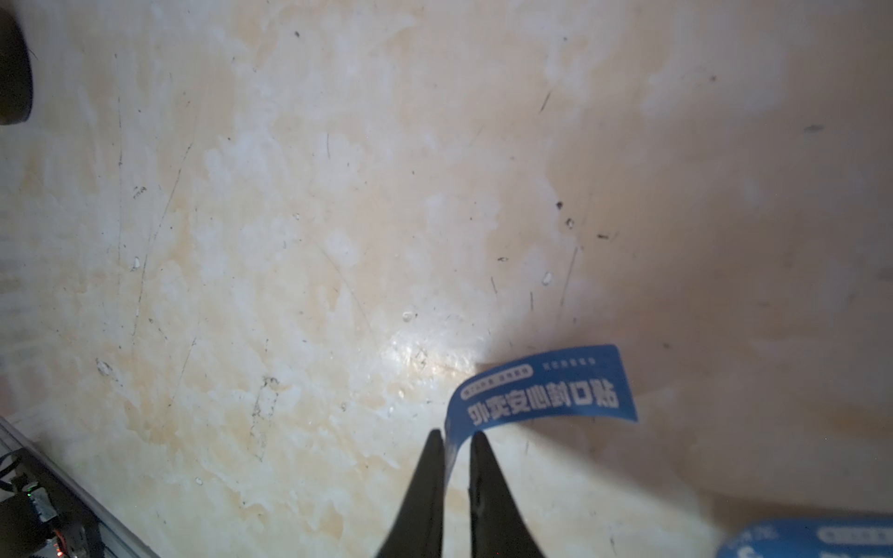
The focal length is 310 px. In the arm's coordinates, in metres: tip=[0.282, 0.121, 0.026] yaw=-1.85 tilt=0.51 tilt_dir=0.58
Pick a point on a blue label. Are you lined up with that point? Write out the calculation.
Blue label: pixel (541, 386)
Spot straight below the gripper: (470, 420)
Error right in the image ≈ 0.023 m
Error up in the image ≈ 0.016 m
Image right, in the arm's axes = (cos(yaw), sin(yaw)) = (cos(-1.85), sin(-1.85)) = (-0.276, -0.961)
Image up, in the arm's axes = (-sin(yaw), cos(yaw)) = (0.961, -0.276)
Move = error right × image right + error up × image up = 0.023 × (-0.276, -0.961) + 0.016 × (0.961, -0.276) = (0.009, -0.027) m
Goal = tip + move = (0.282, 0.121) + (0.009, -0.027) = (0.291, 0.094) m
Distance to move = √(0.009² + (-0.027)²) = 0.028 m
Lined up (within 0.02 m)? 0.028 ≥ 0.02, so no
